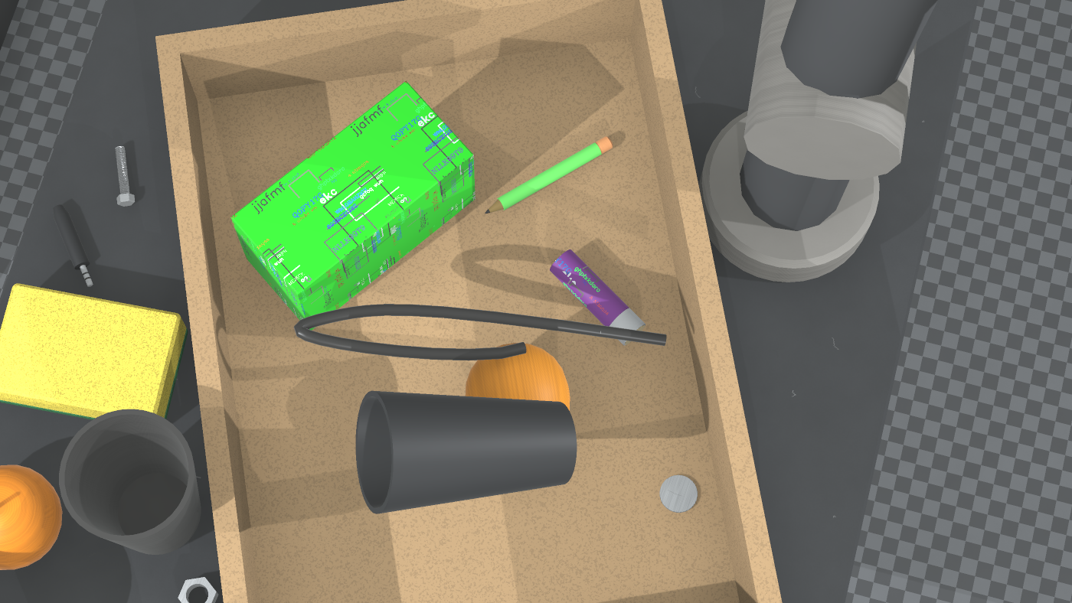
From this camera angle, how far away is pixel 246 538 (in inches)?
45.75

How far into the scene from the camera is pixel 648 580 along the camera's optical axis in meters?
1.195

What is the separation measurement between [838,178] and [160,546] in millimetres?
429

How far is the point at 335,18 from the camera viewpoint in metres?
1.219

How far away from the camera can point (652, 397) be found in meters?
1.228

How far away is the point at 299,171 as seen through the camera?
3.887 ft

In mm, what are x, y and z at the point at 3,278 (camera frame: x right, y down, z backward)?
(-498, -22, -1922)

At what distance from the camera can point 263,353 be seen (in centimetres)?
123.2

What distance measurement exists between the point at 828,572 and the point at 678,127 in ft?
0.902

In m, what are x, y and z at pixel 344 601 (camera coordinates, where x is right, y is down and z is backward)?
(-0.111, 0.173, -1.189)

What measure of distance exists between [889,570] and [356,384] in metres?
0.781

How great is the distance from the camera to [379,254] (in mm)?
1213

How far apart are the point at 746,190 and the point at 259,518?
0.346m

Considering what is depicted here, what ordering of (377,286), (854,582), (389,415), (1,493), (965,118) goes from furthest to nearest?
1. (965,118)
2. (854,582)
3. (377,286)
4. (1,493)
5. (389,415)

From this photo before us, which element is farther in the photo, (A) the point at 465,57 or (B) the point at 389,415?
(A) the point at 465,57

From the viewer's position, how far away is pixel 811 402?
1231 mm

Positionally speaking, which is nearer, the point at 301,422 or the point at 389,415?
the point at 389,415
